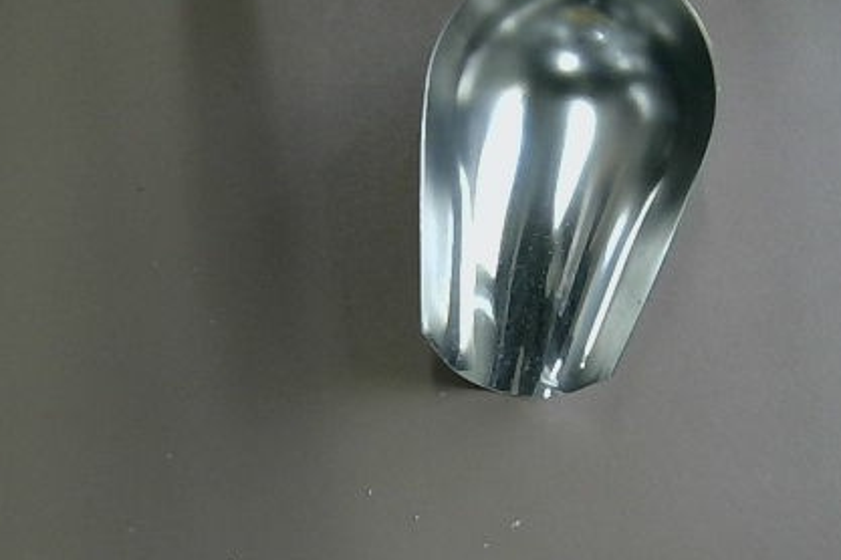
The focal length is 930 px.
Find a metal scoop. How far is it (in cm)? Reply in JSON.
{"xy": [567, 113], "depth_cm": 32.5}
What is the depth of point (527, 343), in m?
0.326
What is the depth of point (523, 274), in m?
0.323
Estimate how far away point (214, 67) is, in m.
0.344
